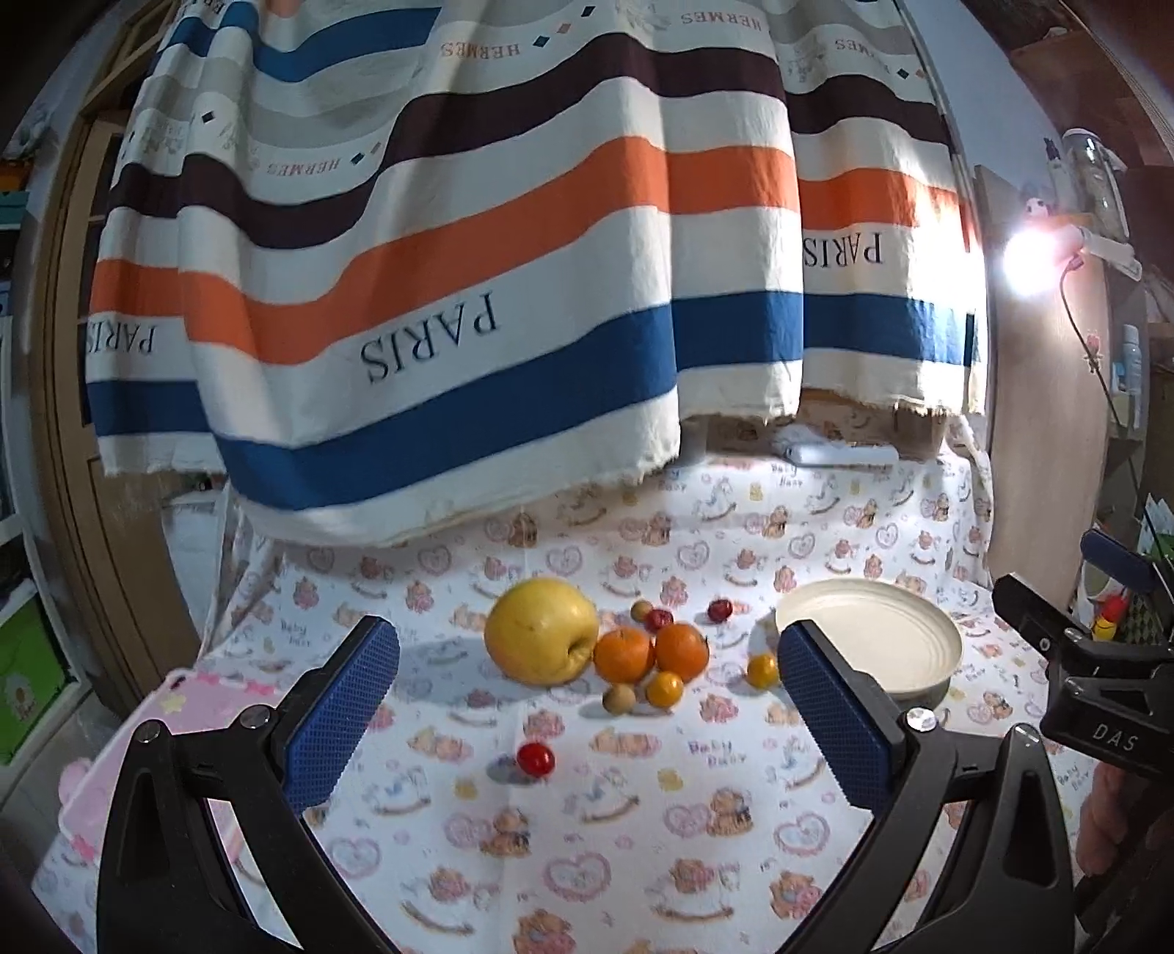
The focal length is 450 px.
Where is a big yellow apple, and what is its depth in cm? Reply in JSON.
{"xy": [540, 627], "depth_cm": 31.1}
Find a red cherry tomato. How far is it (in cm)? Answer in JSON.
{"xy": [536, 759], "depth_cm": 24.8}
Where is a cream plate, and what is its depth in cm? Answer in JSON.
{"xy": [886, 630], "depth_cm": 35.8}
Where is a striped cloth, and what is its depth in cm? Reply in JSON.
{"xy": [422, 266], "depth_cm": 32.2}
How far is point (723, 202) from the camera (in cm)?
32.0
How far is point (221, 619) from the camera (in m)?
0.37
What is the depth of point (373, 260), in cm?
29.4
